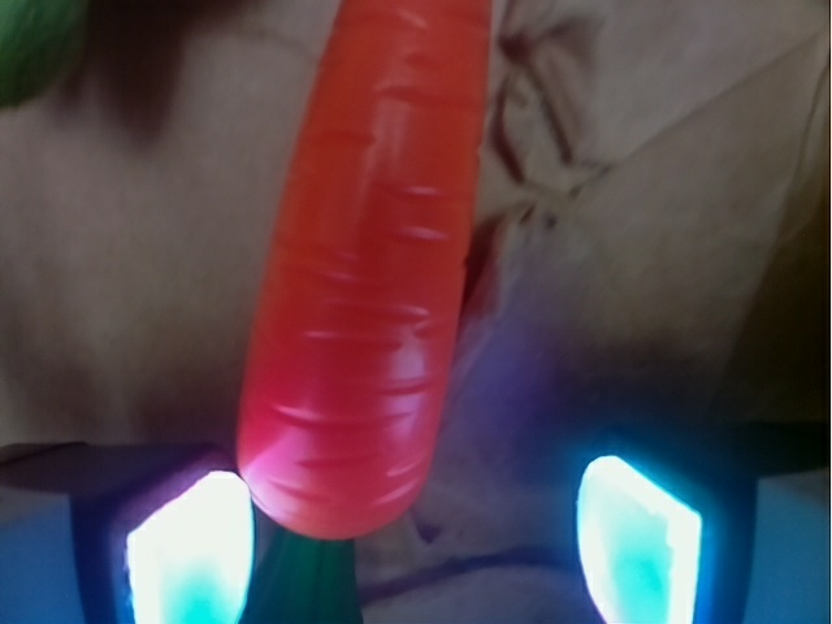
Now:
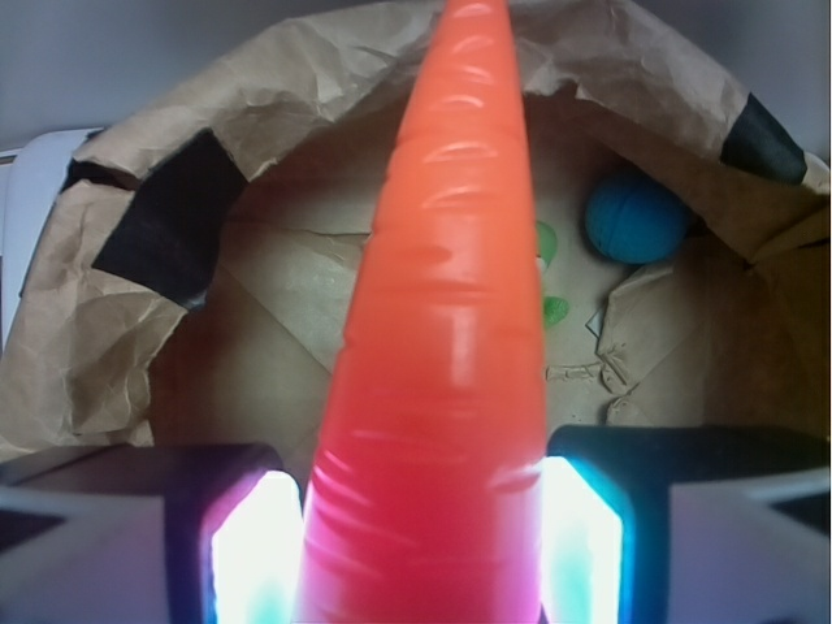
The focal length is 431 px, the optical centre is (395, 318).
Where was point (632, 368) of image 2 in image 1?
[602, 113]
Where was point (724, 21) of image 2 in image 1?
out of view
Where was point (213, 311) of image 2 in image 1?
out of view
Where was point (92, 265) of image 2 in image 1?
out of view
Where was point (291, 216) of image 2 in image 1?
out of view
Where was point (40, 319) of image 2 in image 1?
out of view
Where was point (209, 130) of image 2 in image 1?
out of view
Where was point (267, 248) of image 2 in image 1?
out of view
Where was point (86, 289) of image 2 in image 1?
out of view
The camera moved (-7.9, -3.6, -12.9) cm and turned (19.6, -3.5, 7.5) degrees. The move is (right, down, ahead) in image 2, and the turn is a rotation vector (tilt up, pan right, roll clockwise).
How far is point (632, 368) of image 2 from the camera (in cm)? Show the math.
Same point in image 1: (602, 113)
Lens distortion: small
Without the rotation = (602, 113) rotated by (-19.6, 3.5, -7.5) degrees = (594, 246)
Parallax in y = 246 - 368 = -122 px
Pixels from centre = 246 - 318 = -72 px
Depth = (focal length × move down - pixels from centre × move ahead) / parallax = (431 × (-3.6) - (-72) × (-12.9)) / (-122) = (-1551.6 - 928.8) / (-122) = -2480.4 / (-122) = 20.3 cm
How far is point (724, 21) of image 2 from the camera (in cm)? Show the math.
Same point in image 1: out of view, so can't triangulate
Depth by eye ≈ 19.4 cm
